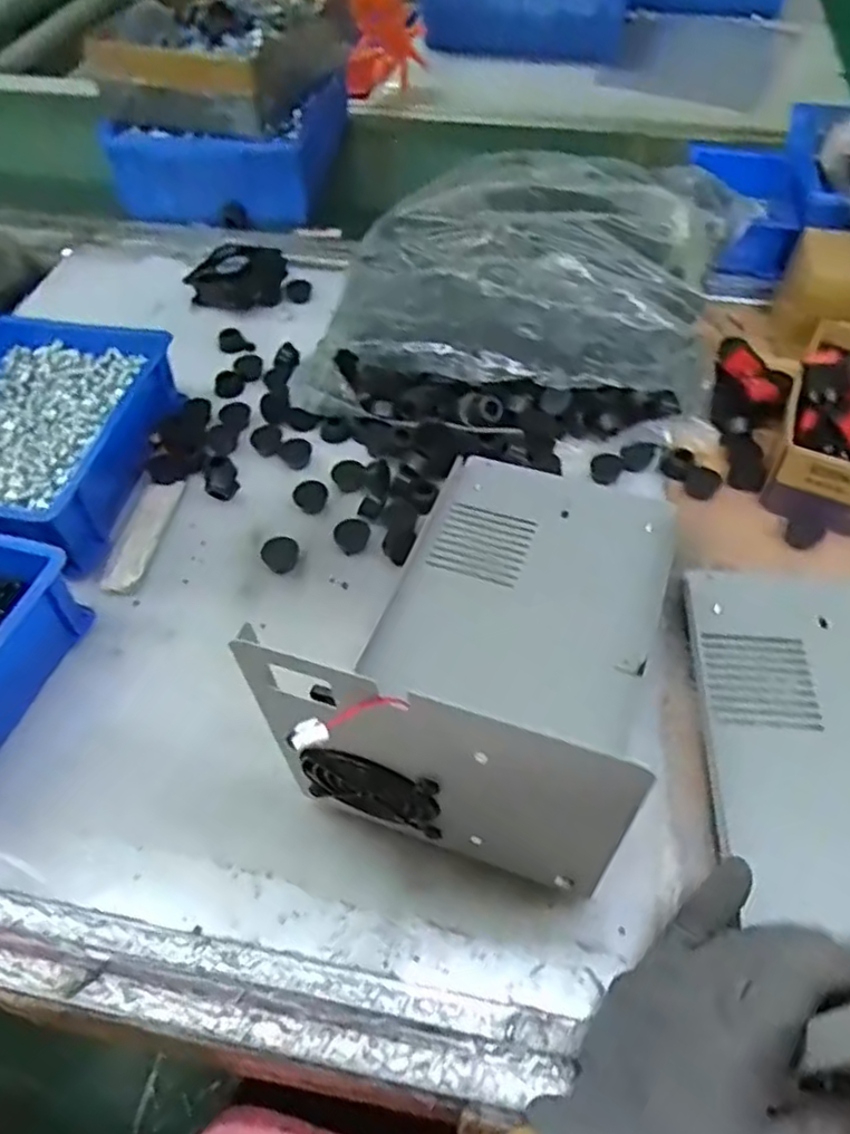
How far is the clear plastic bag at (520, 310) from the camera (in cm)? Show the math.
Endpoints: (295, 371), (708, 410)
Real span ≈ 34.6 cm
Span in pixels = √((708 − 295)² + (410 − 371)²) = 415 px
Focal length ≈ 770 px
Distance from the camera = focal length × real span / span in pixels = 770 × 34.6 / 415 = 64.2 cm
